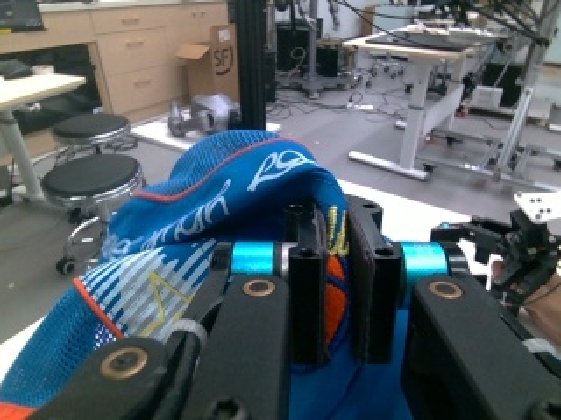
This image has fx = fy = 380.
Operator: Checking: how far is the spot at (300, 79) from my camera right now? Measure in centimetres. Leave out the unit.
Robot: 364.2
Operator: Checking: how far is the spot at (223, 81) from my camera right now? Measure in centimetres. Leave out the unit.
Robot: 293.9
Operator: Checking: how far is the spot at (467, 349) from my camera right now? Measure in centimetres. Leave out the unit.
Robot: 5.6
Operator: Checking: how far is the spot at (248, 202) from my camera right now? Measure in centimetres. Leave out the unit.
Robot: 12.3
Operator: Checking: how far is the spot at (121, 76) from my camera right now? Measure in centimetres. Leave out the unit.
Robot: 266.2
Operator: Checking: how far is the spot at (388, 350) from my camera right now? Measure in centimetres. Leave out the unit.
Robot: 8.7
